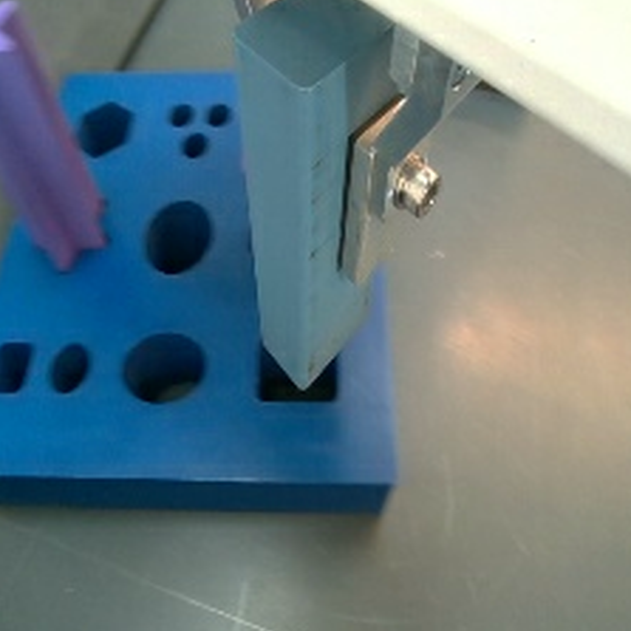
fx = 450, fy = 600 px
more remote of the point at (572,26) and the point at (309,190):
The point at (309,190).
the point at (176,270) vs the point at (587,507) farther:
The point at (176,270).
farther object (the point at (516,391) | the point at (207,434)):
The point at (516,391).
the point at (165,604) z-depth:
0.234 m.
